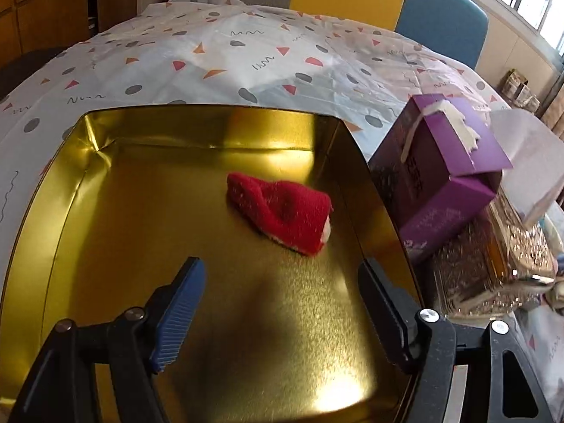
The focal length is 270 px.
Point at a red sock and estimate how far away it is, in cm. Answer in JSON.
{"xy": [283, 210], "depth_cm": 20.3}
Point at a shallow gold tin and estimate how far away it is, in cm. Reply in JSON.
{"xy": [67, 191], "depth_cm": 19.1}
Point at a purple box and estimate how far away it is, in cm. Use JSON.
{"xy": [438, 182], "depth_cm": 15.2}
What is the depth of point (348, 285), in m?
0.205
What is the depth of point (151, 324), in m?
0.069
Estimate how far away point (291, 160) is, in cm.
29.0
